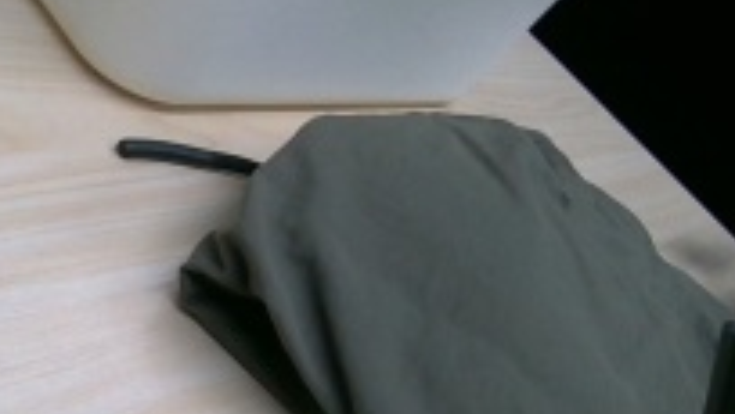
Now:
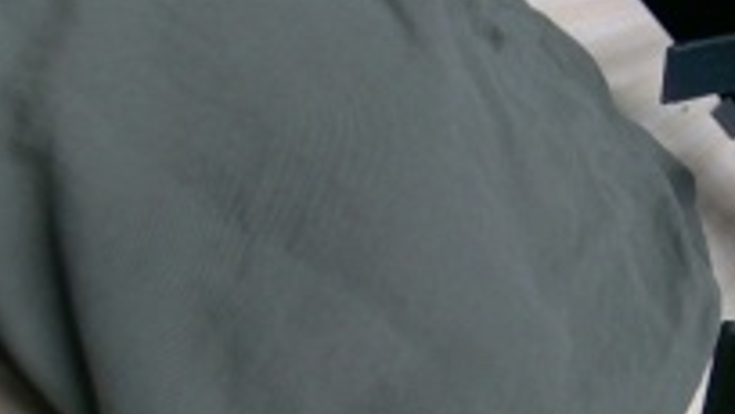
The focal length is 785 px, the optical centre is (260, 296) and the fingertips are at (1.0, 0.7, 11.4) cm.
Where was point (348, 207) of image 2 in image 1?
[487, 298]
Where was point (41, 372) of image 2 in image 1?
[316, 386]
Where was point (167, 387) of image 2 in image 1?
[391, 395]
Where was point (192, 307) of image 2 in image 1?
[400, 352]
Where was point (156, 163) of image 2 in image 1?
[372, 267]
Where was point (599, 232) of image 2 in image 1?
[654, 334]
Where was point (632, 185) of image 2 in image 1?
[676, 307]
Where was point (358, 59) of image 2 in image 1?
[481, 210]
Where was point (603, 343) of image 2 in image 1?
[663, 409]
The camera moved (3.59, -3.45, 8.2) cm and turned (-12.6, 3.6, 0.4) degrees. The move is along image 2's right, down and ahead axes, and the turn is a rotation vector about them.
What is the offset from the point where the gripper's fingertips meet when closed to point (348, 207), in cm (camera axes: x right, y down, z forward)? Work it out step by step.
Same point in image 1: (487, 298)
Lens distortion: small
Without the rotation = (487, 298) rotated by (12.6, -3.6, -0.4) degrees = (438, 123)
Parallax in x = 438 − 348 = 90 px
Pixels from centre = 438 − 260 = 178 px
Depth = (focal length × move right − pixels from centre × move ahead) ÷ parallax = (785 × 3.59 − 178 × 8.2) ÷ 90 = (2818.15 − 1459.6) ÷ 90 = 1358.55 ÷ 90 = 15.1 cm
Right of the camera = (x − centre x) × depth ÷ focal length = (348 − 260) × 15.1 ÷ 785 = 1.7 cm
Down from the camera = (y − centre y) × depth ÷ focal length = (207 − 296) × 15.1 ÷ 785 = -1.7 cm
From the fingertips = (right, down, depth) − fingertips = (1.7, -1.7, 15.1) − (1.0, 0.7, 11.4) = (0.7, -2.4, 3.7) cm
Between the fingers? no
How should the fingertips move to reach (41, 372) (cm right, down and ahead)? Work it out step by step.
Same point in image 1: (316, 386)
Lens distortion: small
Without the rotation = (316, 386) rotated by (12.6, -3.6, -0.4) degrees = (266, 212)
Parallax in x = 266 − 41 = 225 px
Pixels from centre = 266 − 260 = 6 px
Depth = (focal length × move right − pixels from centre × move ahead) ÷ parallax = (785 × 3.59 − 6 × 8.2) ÷ 225 = (2818.15 − 49.2) ÷ 225 = 2768.95 ÷ 225 = 12.3 cm
Right of the camera = (x − centre x) × depth ÷ focal length = (41 − 260) × 12.3 ÷ 785 = -3.4 cm
Down from the camera = (y − centre y) × depth ÷ focal length = (372 − 296) × 12.3 ÷ 785 = 1.2 cm
From the fingertips = (right, down, depth) − fingertips = (-3.4, 1.2, 12.3) − (1.0, 0.7, 11.4) = (-4.4, 0.5, 0.9) cm
Between the fingers? maybe
